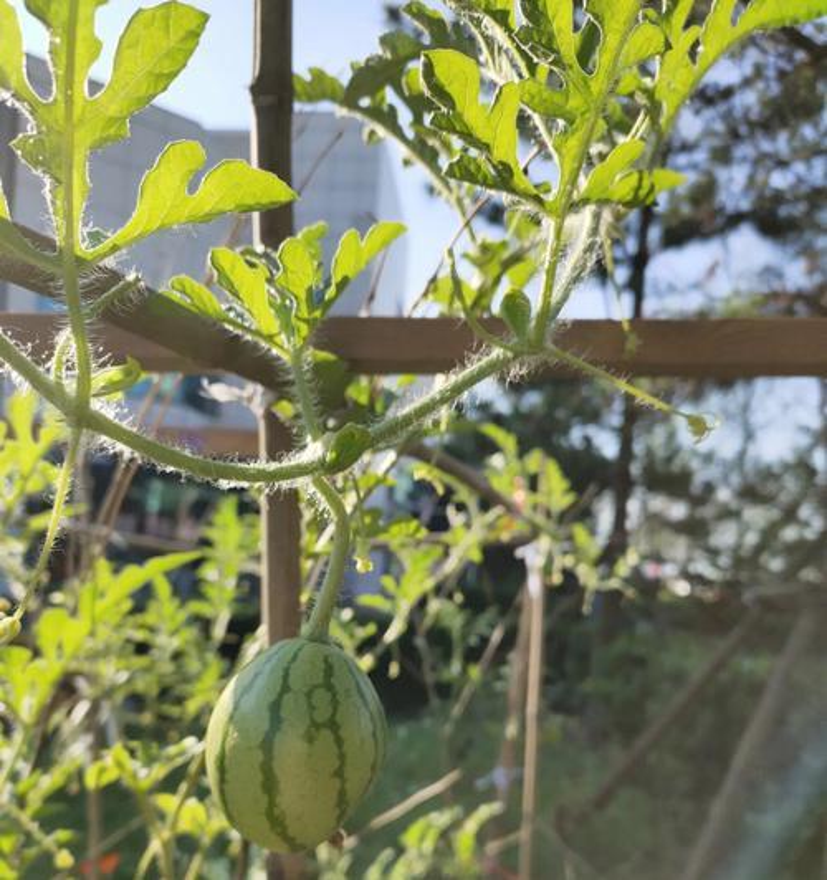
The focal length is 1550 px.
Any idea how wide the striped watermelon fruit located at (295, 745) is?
5 centimeters

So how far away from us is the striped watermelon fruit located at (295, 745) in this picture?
41 centimeters

